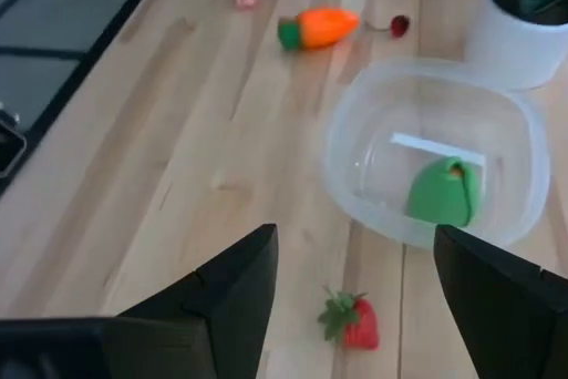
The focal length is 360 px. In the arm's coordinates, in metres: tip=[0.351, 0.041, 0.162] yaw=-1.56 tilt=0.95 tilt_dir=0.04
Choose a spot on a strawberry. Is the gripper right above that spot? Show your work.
Strawberry: pixel (349, 318)
Going straight down, the gripper lands at: (358, 333)
Error right in the picture ≈ -0.006 m
Error up in the picture ≈ 0.009 m
Picture right, in the arm's axes = (cos(yaw), sin(yaw)) = (cos(-1.56), sin(-1.56)) = (0.011, -1.000)
Picture up, in the arm's axes = (-sin(yaw), cos(yaw)) = (1.000, 0.011)
Move = error right * picture right + error up * picture up = -0.006 * (0.011, -1.000) + 0.009 * (1.000, 0.011) = (0.009, 0.006) m
New position = tip + move = (0.351, 0.041) + (0.009, 0.006) = (0.360, 0.047) m
Distance to move = sqrt(0.009^2 + 0.006^2) = 0.011 m
Lined up (within 0.02 m)? 0.011 < 0.02, so yes
